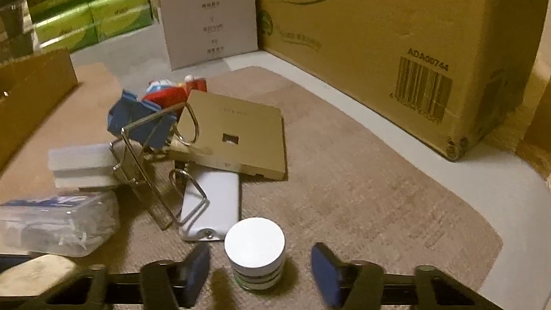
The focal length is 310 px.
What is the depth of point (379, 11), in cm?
22.9
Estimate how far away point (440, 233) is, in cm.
17.9
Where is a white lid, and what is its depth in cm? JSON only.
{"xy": [255, 242], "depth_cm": 15.3}
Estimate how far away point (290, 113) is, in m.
0.297
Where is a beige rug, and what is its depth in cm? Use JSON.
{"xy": [350, 194], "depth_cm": 21.4}
